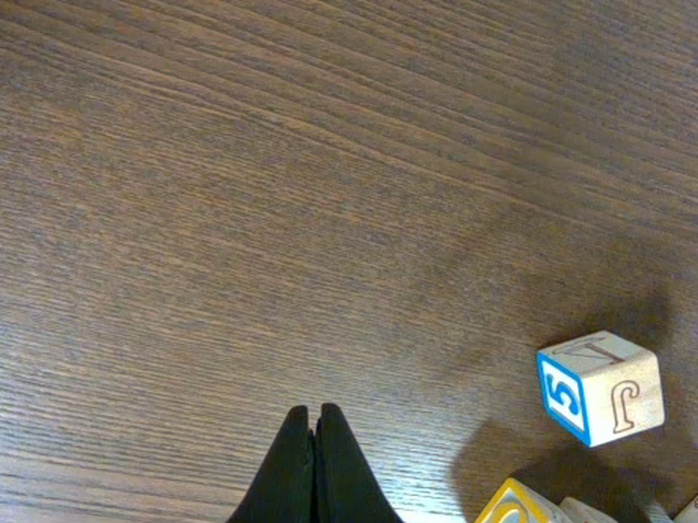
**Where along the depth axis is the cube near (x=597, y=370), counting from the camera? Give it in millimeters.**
Looks like 177 millimeters.

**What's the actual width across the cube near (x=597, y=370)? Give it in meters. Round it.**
About 0.04 meters across.

